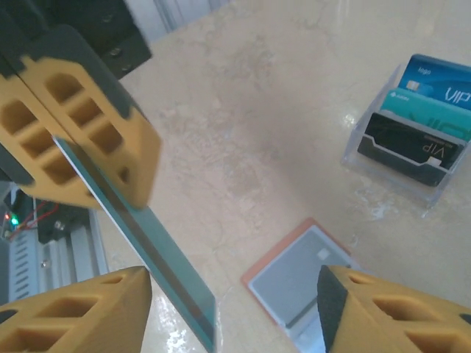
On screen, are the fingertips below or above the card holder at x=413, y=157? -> The fingertips appear below the card holder at x=413, y=157 in the frame.
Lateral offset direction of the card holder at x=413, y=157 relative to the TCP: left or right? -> My answer: right.
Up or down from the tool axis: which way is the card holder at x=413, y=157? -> Go down.
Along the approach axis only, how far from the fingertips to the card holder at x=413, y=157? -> 8.5 in along the approach axis.
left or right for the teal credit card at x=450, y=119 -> My answer: right.
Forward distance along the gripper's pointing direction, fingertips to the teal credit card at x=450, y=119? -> 8.6 in from the fingertips.
